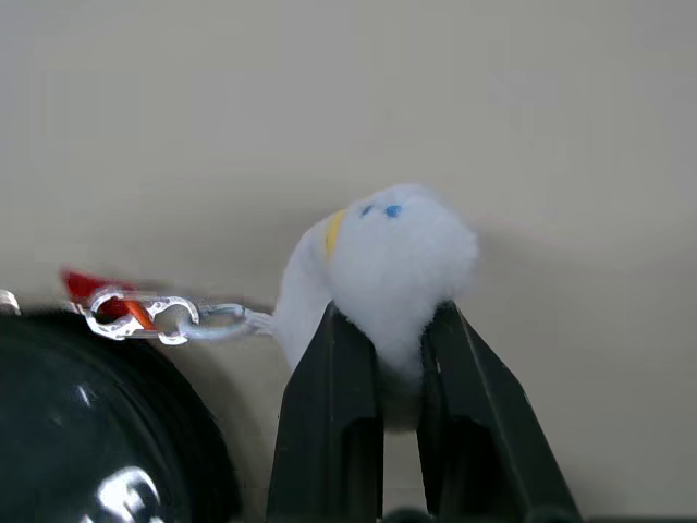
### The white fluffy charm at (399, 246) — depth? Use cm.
Approximately 7.2 centimetres.

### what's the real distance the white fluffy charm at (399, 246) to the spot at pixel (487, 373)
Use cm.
Approximately 2.4 centimetres.

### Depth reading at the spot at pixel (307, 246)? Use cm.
Approximately 9.7 centimetres.

